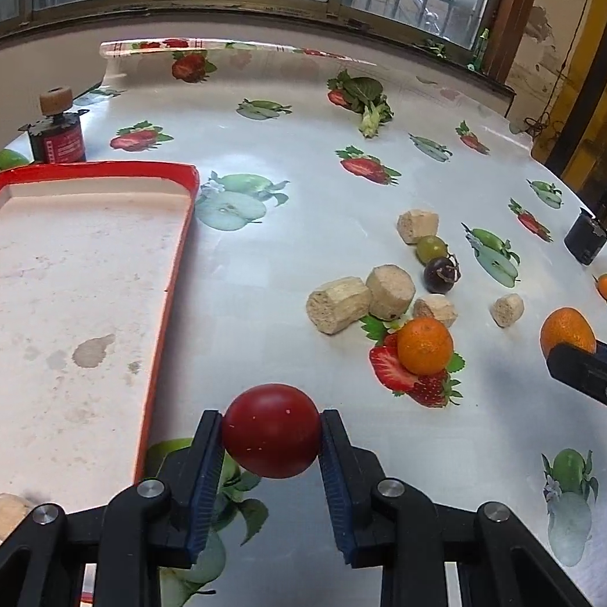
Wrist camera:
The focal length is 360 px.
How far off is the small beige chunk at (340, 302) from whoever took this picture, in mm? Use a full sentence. The camera is separated from the small beige chunk at (340, 302) by 209 mm.
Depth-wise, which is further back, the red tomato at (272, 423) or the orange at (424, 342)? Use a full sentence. Ranking the red tomato at (272, 423) and the orange at (424, 342) by depth, the farther comes out as the orange.
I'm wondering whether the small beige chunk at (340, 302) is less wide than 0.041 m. Yep.
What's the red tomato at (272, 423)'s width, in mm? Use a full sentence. The real width of the red tomato at (272, 423) is roughly 31 mm.
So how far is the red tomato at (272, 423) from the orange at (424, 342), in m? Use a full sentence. The direct distance between the red tomato at (272, 423) and the orange at (424, 342) works out to 0.129 m.
